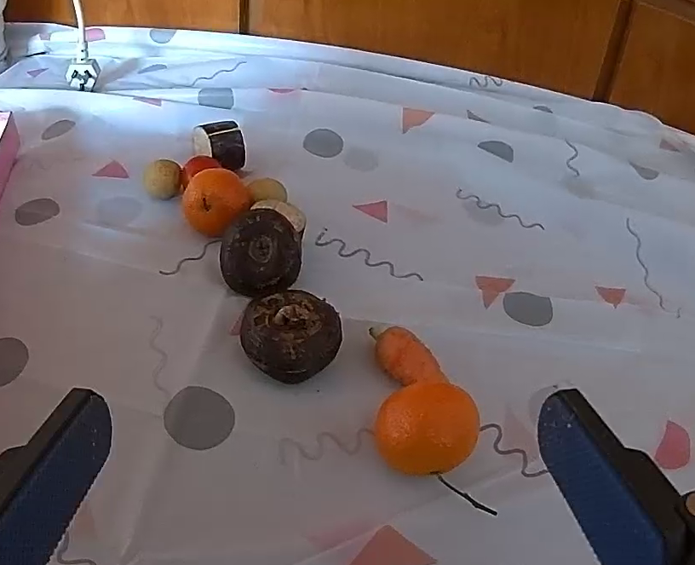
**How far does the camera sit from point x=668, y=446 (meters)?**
0.219 meters

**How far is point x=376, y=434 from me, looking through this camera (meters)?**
0.200 meters

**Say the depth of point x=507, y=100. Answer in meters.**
0.478 meters

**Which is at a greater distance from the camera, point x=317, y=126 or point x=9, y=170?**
point x=317, y=126

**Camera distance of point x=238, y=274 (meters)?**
0.259 meters

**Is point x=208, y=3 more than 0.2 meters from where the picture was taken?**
yes

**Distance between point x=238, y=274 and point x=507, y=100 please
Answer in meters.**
0.351 meters

